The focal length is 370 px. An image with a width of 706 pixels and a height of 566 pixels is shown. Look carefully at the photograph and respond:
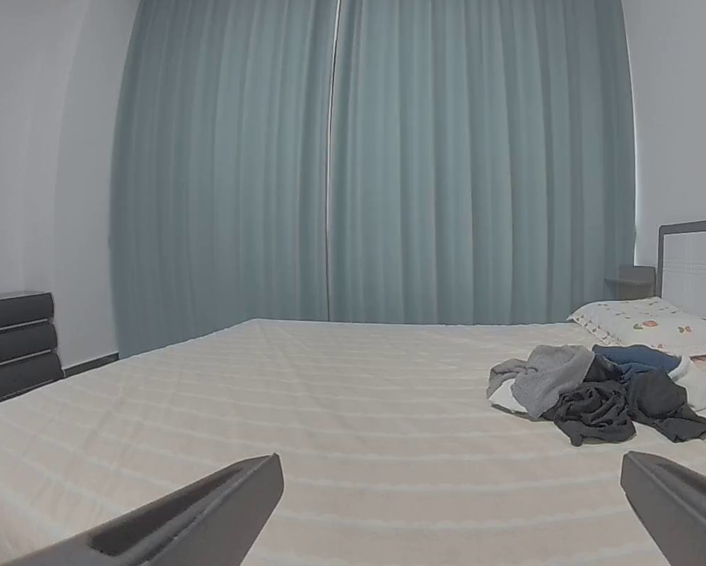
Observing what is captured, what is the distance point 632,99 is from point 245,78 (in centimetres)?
226.7

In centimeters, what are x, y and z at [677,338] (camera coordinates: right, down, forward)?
(93.9, 17.2, 81.4)

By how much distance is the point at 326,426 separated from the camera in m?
0.683

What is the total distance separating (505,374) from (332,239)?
1.419 m

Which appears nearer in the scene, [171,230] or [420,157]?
[420,157]

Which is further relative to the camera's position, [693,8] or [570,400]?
[693,8]

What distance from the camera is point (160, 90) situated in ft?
7.470

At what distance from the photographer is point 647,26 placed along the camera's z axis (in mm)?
1241

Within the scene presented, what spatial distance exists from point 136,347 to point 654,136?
3.357m

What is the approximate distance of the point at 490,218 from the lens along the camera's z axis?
181.1 centimetres

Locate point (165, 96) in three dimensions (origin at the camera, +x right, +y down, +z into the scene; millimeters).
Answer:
(-1290, -1197, 2268)

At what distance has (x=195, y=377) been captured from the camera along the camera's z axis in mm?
971

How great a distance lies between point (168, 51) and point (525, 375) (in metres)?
2.881

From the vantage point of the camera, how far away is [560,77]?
1642 millimetres

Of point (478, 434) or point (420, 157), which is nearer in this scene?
point (478, 434)

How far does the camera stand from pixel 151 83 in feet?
7.532

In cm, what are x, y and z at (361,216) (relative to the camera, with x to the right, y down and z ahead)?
(4.0, -35.2, 198.9)

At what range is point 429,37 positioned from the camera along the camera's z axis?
1808 mm

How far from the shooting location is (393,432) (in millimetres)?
641

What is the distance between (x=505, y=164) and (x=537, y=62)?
633 mm

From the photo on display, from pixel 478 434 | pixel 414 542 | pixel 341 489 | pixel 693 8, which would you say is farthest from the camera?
pixel 693 8

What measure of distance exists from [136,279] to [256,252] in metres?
0.952

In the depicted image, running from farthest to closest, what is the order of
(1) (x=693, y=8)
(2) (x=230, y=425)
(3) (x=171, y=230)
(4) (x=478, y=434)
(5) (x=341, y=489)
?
(3) (x=171, y=230)
(1) (x=693, y=8)
(2) (x=230, y=425)
(4) (x=478, y=434)
(5) (x=341, y=489)
